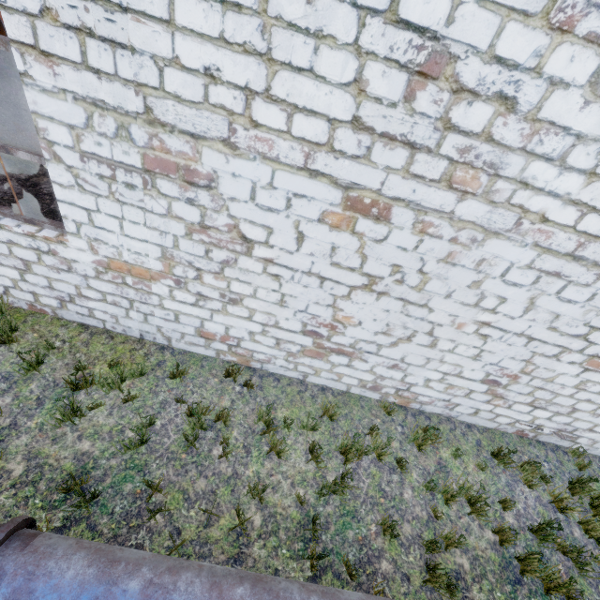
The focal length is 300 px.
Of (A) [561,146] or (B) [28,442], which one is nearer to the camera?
(A) [561,146]

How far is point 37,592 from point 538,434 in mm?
7649

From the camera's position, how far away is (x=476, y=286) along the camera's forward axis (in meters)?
3.82

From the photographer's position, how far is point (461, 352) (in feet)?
15.3

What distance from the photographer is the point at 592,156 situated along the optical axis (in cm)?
275

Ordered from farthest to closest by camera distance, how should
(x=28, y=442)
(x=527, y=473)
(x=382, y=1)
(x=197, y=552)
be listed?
1. (x=527, y=473)
2. (x=28, y=442)
3. (x=197, y=552)
4. (x=382, y=1)

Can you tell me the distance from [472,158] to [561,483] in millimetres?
6266

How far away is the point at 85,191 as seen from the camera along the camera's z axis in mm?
3576

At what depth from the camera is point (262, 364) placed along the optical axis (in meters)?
5.45

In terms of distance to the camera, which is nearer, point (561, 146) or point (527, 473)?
point (561, 146)

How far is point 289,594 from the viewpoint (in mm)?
2598

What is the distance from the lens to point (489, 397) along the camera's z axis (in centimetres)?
532

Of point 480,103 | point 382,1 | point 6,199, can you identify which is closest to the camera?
point 382,1

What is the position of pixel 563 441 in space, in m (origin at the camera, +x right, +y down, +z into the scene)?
(5.27, 2.82, 6.00)

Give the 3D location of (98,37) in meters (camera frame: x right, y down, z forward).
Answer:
(-1.74, -2.27, 2.59)

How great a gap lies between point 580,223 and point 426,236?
154cm

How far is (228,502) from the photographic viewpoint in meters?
3.98

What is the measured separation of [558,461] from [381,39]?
7.64 m

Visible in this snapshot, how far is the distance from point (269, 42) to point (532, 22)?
2.00 metres

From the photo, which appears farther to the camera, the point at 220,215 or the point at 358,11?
the point at 220,215

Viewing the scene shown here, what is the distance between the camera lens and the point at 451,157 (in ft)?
9.49

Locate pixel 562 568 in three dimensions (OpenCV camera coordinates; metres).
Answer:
(3.92, 4.01, 4.48)

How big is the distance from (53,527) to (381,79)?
5710mm
